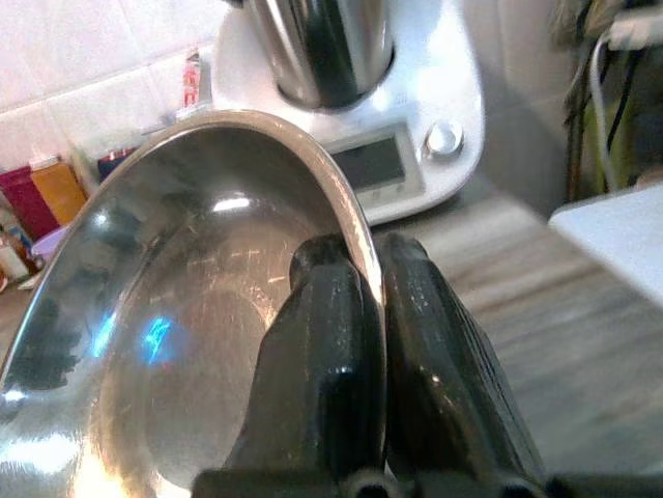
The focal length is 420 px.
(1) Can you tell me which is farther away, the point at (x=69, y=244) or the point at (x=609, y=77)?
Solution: point at (x=609, y=77)
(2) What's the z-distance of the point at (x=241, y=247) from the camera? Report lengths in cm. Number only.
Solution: 16.0
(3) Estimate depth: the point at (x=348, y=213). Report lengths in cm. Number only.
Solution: 8.9
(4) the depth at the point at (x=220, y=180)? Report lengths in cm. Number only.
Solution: 15.8
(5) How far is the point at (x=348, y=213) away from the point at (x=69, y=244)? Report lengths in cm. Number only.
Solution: 14.3
